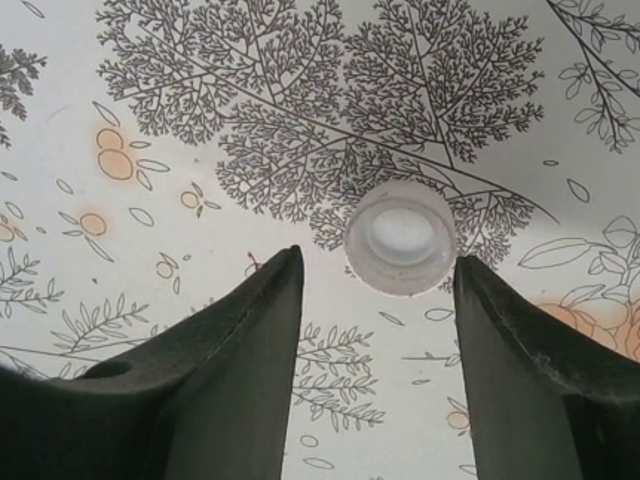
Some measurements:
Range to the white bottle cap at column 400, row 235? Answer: 15.8 cm
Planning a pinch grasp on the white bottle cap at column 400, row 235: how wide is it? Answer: 3.0 cm
